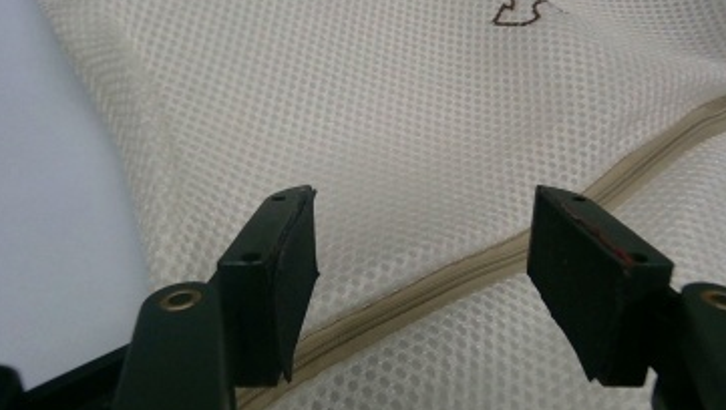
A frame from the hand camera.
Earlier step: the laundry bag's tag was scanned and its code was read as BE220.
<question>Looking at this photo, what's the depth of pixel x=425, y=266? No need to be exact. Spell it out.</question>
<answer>Fifteen centimetres.</answer>
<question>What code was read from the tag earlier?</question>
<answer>BE220</answer>
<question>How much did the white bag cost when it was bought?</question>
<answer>Can't tell from the photo.</answer>
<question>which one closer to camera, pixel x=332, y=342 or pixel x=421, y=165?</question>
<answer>Pixel x=332, y=342.</answer>
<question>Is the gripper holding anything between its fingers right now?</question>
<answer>No, nothing is held.</answer>
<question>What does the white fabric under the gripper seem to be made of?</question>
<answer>It looks like a synthetic mesh with lots of tiny holes.</answer>
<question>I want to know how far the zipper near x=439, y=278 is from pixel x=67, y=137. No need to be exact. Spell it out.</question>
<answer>Fifteen centimetres.</answer>
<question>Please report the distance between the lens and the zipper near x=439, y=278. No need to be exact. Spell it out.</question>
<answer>Fifteen centimetres.</answer>
